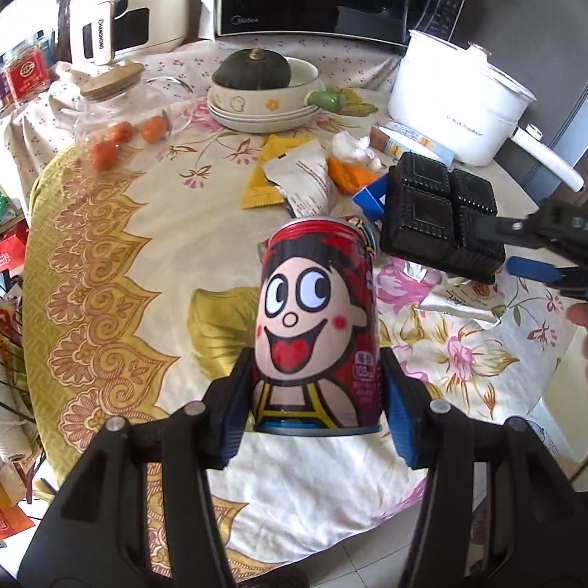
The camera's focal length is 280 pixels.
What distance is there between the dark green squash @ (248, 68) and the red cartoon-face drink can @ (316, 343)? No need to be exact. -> 34 centimetres
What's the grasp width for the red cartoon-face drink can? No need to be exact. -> 4 centimetres
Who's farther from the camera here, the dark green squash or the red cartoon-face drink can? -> the dark green squash
